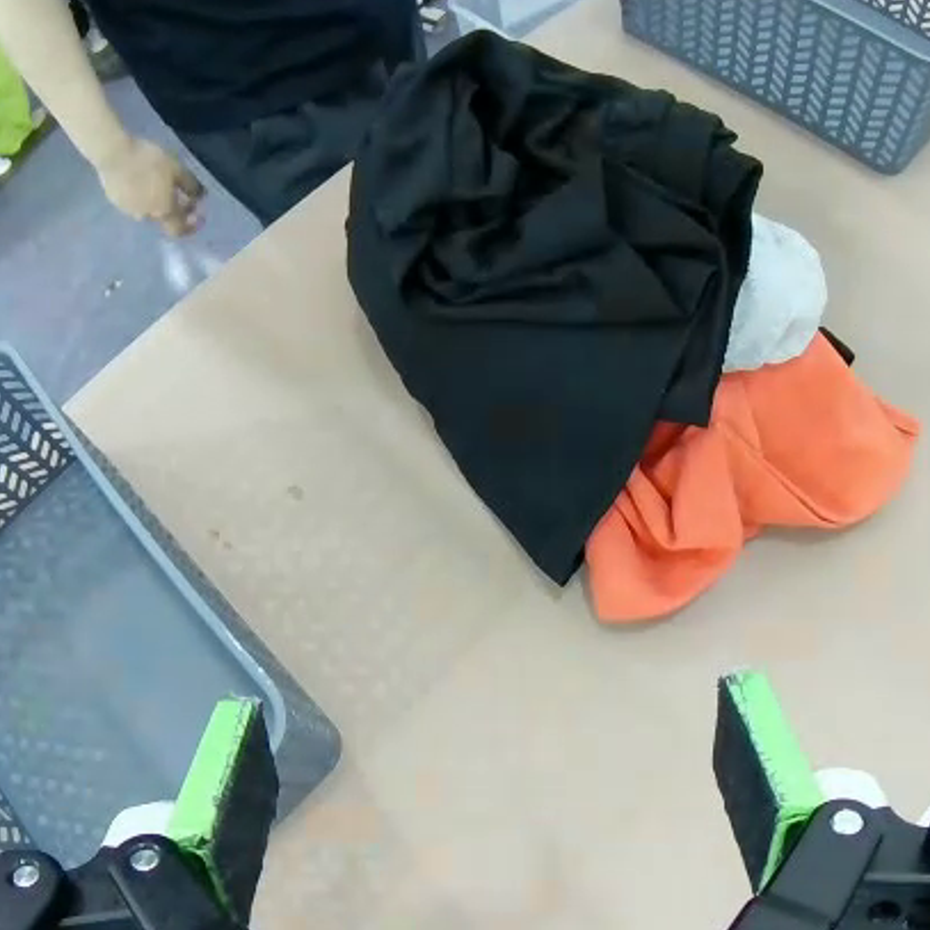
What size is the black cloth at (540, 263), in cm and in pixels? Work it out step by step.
Physical size ≈ 23.9 cm
Edges: (468, 478), (604, 76)
Size in pixels = √((604 − 468)² + (478 − 76)²) = 424 px
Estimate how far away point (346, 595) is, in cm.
47.5
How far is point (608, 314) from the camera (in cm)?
37.3
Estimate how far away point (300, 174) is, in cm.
79.0
